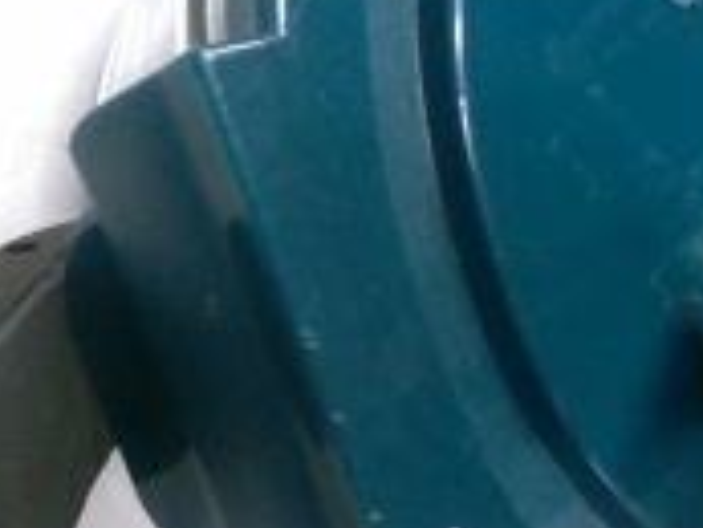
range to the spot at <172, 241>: 6.3 cm
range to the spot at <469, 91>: 7.3 cm
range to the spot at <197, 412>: 6.6 cm
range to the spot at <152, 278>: 6.5 cm
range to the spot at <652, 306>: 8.8 cm
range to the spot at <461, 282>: 7.1 cm
